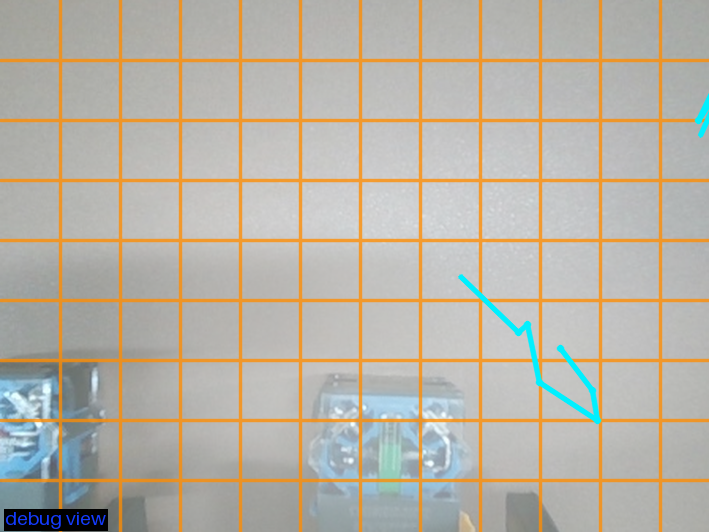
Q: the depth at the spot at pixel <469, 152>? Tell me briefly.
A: Looks like 0.170 metres.
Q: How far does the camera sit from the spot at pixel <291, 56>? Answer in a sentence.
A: I'd say 0.170 metres.
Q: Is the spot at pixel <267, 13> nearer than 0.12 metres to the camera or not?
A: no
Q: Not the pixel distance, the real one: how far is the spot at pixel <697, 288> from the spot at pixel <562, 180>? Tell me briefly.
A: Somewhere around 0.049 metres.
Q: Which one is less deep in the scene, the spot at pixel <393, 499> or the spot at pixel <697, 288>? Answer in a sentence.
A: The spot at pixel <393, 499> is nearer the lens.
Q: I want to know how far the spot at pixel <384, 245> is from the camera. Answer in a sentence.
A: I'd estimate 0.170 metres.
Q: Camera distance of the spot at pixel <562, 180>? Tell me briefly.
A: Roughly 0.171 metres.
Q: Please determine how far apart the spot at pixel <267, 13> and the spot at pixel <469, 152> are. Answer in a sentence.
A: It's about 0.067 metres.
